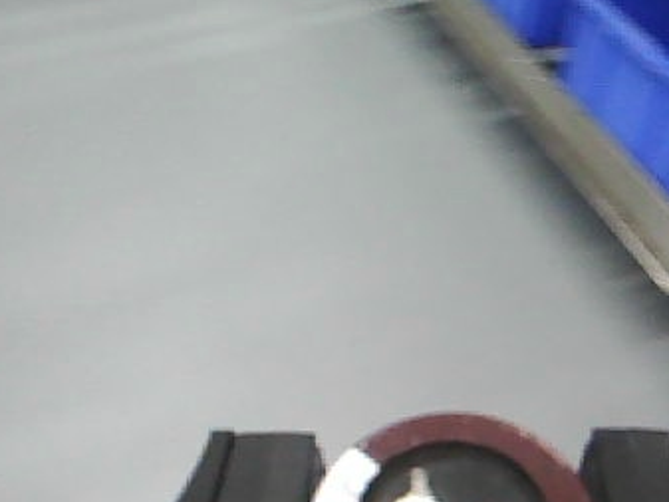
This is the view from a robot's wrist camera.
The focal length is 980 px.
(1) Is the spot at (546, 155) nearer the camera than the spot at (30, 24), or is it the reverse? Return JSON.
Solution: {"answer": "spot at (546, 155)"}
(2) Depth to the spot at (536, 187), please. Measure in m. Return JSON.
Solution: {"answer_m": 1.76}
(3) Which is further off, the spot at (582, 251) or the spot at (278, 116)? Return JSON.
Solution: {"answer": "spot at (278, 116)"}
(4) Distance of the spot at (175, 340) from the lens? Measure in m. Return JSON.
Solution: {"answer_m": 1.57}
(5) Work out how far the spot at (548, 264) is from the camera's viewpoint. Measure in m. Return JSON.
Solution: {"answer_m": 1.62}
